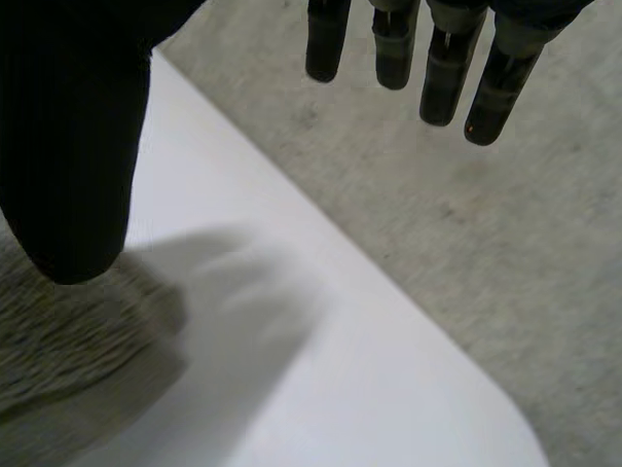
[request] which is deeper the point at 464,196 or the point at 463,384
[reply] point at 464,196
[request] quick check: the point at 503,138 or the point at 204,349 closer to cam?
[reply] point at 204,349
[request] Which has more distance from the camera: the point at 341,316 or the point at 620,254?
[reply] point at 620,254
[request] If you measured straight from the point at 204,349 to the point at 503,138 with a ruler, what would you get (inches)?
[reply] 16.2
[request] I want to know how far the point at 213,148 is from the camera. Report lengths in inches.
[reply] 15.3
[request] If I drew a straight line from the point at 213,148 to the point at 464,196, how long would it be (inches)?
[reply] 11.3
